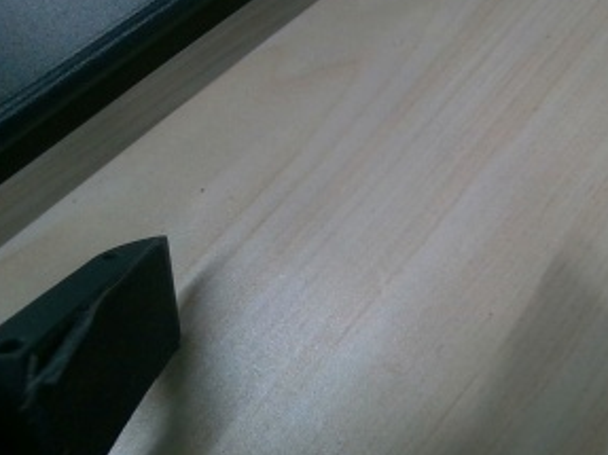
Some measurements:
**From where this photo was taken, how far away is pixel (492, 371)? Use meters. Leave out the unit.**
0.11

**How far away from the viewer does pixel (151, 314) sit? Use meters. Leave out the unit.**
0.09

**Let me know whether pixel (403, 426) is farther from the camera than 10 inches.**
No.

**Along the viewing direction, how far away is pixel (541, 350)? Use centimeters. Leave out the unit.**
11

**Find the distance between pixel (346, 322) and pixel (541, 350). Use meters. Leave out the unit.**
0.05

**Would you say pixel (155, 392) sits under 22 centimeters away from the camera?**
Yes.

